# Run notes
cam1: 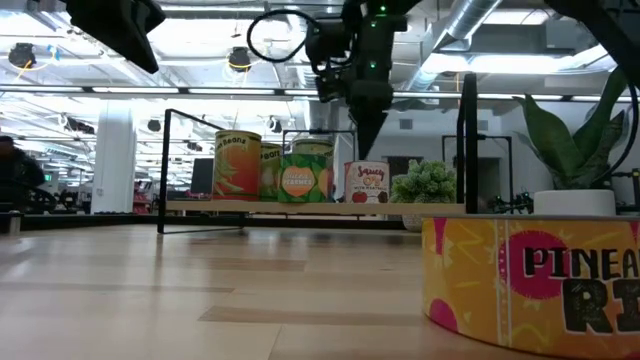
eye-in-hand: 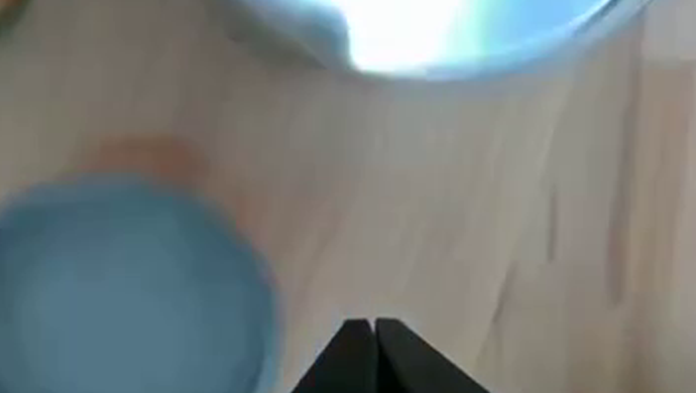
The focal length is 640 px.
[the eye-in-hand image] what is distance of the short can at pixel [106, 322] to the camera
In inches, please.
about 6.5 inches

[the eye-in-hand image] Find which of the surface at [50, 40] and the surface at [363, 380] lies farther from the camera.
the surface at [50, 40]

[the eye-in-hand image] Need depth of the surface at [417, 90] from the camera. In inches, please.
about 6.9 inches

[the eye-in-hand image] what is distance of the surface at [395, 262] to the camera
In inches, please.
about 7.2 inches

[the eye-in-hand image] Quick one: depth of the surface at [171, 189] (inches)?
about 6.5 inches

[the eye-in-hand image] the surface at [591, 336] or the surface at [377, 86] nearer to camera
the surface at [377, 86]

